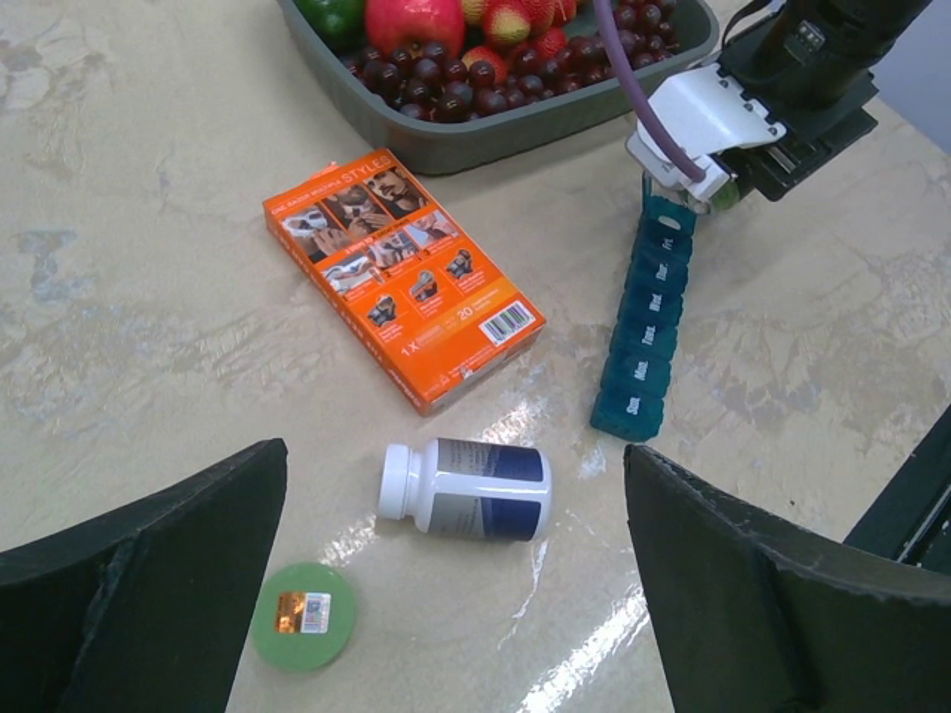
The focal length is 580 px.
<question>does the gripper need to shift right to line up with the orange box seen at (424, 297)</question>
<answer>no</answer>
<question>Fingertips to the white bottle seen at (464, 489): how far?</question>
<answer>Distance is 14.6 cm.</answer>
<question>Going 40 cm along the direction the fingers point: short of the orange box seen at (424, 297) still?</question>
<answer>no</answer>
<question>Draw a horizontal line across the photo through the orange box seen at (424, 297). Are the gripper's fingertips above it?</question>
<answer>No.</answer>
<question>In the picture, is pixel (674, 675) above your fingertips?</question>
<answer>No.</answer>
